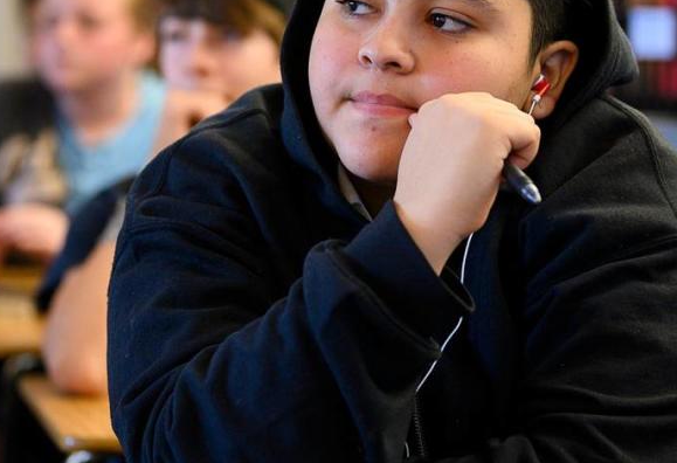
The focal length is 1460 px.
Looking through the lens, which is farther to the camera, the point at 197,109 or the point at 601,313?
the point at 197,109

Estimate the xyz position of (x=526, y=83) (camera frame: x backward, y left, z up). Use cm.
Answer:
(-129, -17, 13)

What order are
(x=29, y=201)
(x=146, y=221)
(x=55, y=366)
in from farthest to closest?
(x=29, y=201)
(x=55, y=366)
(x=146, y=221)

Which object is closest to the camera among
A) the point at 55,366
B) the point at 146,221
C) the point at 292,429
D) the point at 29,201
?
the point at 292,429

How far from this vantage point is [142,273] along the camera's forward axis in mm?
1270

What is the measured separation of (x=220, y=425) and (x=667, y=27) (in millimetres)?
1918

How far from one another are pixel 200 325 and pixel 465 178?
0.26 meters

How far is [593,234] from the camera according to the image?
1219 millimetres

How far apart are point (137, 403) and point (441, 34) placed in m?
0.40

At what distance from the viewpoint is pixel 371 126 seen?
1.23 metres

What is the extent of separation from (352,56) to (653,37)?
1.73 meters

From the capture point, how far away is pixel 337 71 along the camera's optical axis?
125 centimetres

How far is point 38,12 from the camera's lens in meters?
3.90

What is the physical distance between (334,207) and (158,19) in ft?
4.11

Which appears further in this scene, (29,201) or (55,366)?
(29,201)

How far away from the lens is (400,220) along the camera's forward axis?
42.9 inches

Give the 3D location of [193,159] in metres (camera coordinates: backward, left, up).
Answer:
(-1.33, 0.13, 0.07)

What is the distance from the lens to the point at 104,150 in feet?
11.6

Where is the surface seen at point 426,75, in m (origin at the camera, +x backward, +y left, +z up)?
(-1.22, -0.07, 0.13)

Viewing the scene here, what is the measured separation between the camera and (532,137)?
3.77 feet

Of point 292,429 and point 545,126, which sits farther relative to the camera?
point 545,126

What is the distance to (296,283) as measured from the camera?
3.68 feet

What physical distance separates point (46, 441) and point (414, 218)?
164 cm
